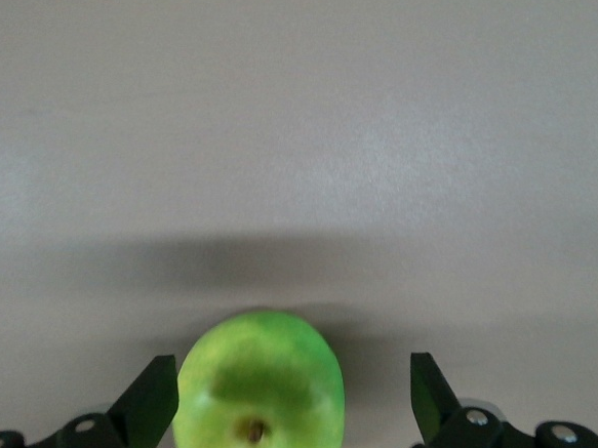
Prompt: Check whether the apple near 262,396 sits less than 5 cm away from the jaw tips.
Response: Yes.

